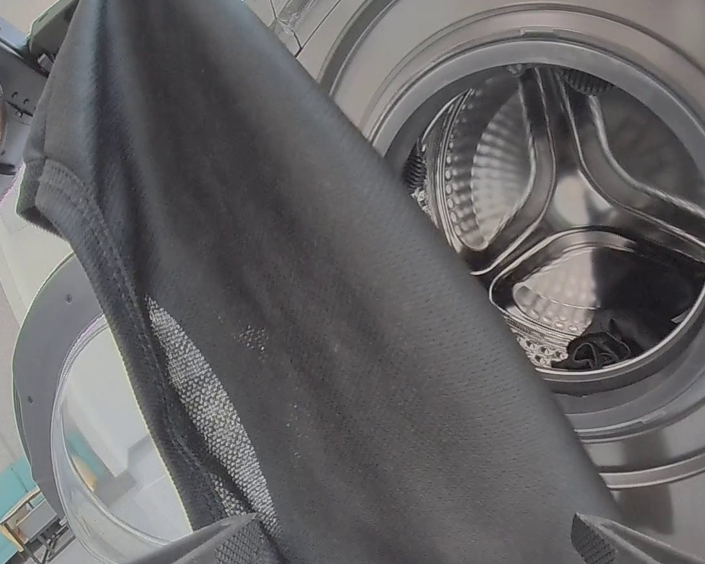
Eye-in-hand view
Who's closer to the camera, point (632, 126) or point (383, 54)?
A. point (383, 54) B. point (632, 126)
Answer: A
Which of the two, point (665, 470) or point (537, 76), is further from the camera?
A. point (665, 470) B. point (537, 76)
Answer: B
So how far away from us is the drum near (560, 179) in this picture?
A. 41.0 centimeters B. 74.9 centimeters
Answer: A
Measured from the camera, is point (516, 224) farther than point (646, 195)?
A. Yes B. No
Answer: A
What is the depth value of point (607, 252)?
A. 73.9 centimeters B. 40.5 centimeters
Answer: B
